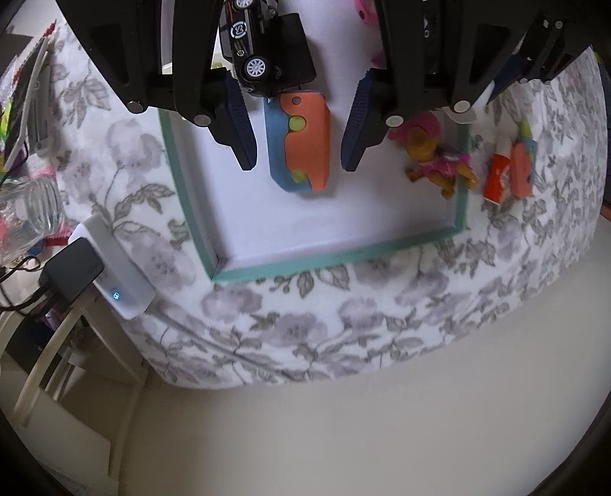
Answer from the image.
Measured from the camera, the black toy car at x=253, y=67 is 9.6 centimeters away.
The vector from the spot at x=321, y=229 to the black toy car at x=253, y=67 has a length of 13.8 centimeters.
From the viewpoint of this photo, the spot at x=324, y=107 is 13.0 centimeters away.
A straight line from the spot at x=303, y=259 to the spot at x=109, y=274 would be 19.7 centimeters long.
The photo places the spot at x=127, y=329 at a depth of 24.6 centimeters.
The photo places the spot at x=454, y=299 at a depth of 25.8 centimeters.
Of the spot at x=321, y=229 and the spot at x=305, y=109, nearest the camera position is the spot at x=305, y=109.
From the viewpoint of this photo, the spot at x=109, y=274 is 17.5 centimeters away.
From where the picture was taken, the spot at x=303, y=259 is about 19.2 centimeters away.
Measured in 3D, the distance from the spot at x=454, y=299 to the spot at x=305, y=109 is 29.4 centimeters.
